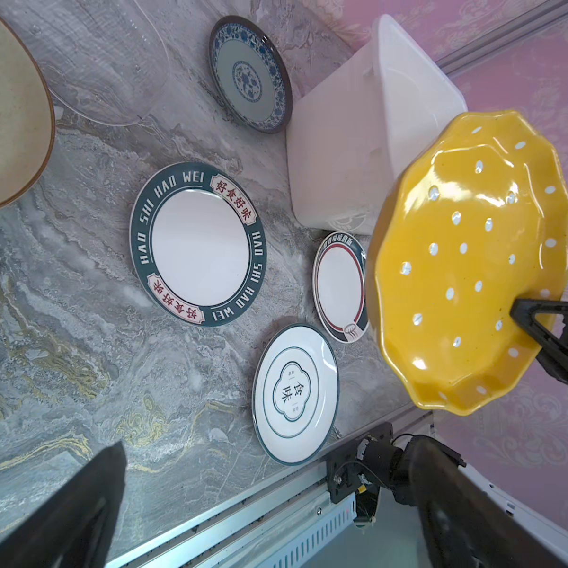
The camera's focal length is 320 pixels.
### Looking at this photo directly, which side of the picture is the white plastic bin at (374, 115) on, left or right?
right

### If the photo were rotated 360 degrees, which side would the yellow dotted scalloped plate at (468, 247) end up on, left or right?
right

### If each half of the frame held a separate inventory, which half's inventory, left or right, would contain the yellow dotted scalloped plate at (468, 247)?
right

